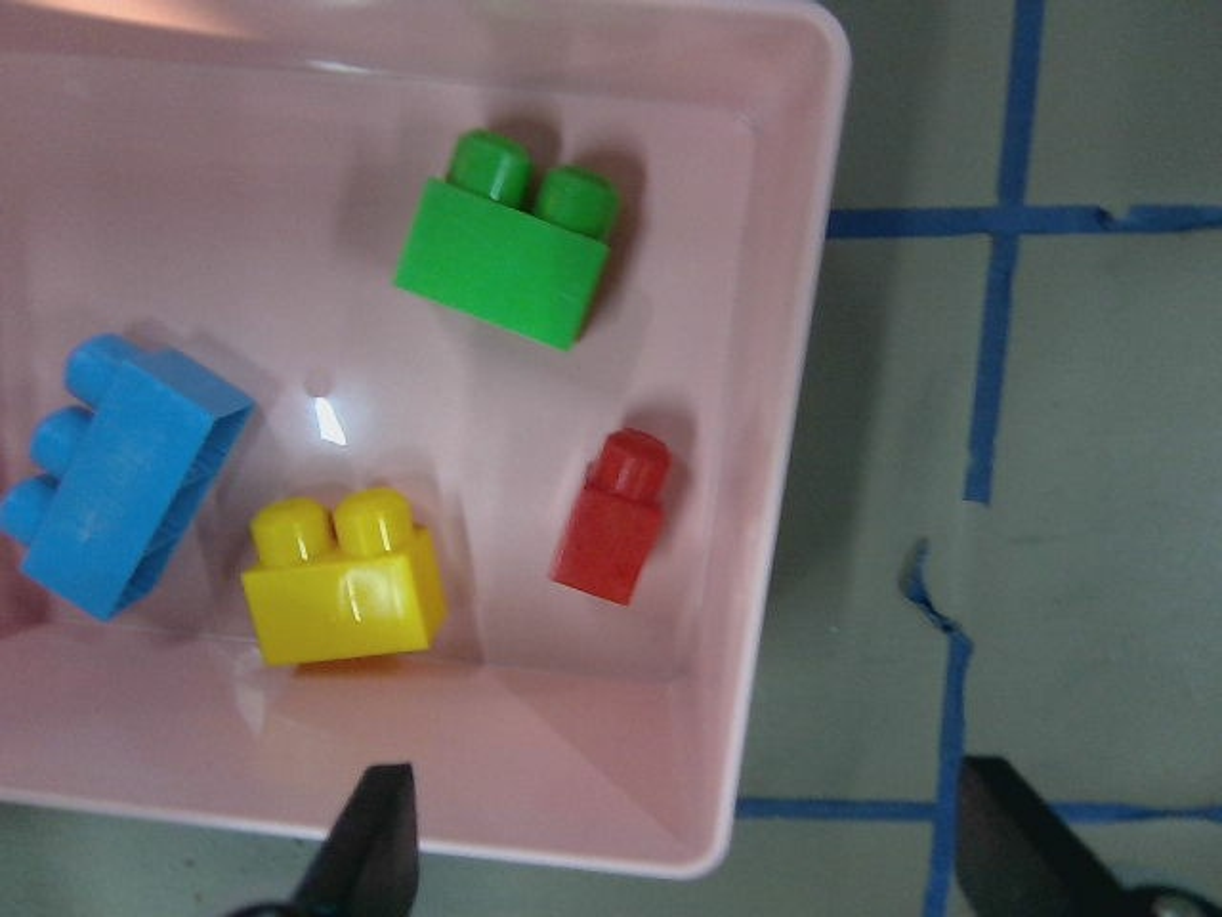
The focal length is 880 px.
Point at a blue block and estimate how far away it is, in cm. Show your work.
Location: (134, 463)
Edges: (47, 587), (179, 352)
Size in the image = √((179 − 47)² + (587 − 352)²) = 270 px
True size ≈ 9.9 cm
Distance from the camera = focal length × true size ÷ size in the image = 880 × 9.9 ÷ 270 = 32.3 cm
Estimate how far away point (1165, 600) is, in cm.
34.1
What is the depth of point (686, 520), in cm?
33.9
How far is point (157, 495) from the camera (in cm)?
31.1
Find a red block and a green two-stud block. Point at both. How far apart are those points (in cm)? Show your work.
Red block: at (613, 530), depth ≈ 31.2 cm
Green two-stud block: at (489, 258), depth ≈ 29.1 cm
Offset across the image ≈ 10.0 cm
Depth offset = 31.2 − 29.1 = 2.1 cm
Distance = √(offset across the image² + depth offset²) = √(10.0² + 2.1²) = 10.2 cm
